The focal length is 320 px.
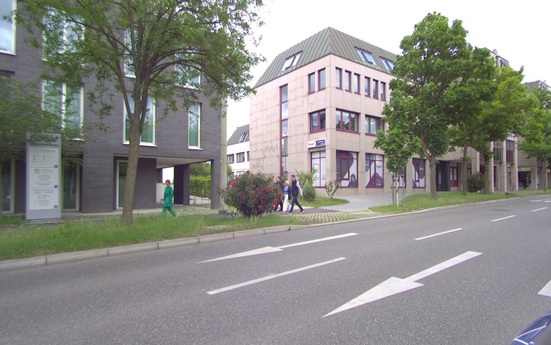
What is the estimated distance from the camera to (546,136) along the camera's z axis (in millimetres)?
35066

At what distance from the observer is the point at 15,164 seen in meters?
12.4

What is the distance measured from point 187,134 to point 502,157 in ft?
123

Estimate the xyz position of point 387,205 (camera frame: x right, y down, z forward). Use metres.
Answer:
(6.13, 1.72, 17.95)

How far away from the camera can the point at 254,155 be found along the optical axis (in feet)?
114

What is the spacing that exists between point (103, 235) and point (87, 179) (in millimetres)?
10546

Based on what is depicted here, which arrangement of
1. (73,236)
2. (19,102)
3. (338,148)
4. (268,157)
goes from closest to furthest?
1. (73,236)
2. (19,102)
3. (338,148)
4. (268,157)

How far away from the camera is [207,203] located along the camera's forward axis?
24.6m

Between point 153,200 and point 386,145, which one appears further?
point 153,200

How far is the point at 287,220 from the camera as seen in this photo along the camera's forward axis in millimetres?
10188

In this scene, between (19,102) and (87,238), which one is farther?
(19,102)

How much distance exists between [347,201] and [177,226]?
1482 cm

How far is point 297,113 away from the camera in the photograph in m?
29.4

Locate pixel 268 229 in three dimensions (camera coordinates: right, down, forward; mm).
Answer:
(-208, 1502, 8908)

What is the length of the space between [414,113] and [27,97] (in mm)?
20094

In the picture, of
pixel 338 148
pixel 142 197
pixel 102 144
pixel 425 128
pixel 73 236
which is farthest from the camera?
pixel 338 148

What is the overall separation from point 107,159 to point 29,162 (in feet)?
16.9

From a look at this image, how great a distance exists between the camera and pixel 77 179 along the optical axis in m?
16.7

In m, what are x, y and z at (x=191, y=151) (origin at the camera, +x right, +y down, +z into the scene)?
(-4.95, -1.21, 18.82)

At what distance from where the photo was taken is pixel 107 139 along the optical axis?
635 inches

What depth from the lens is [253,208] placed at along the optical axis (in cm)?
1073

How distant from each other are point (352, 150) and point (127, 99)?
22.0 meters

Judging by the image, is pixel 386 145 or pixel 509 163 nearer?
pixel 386 145
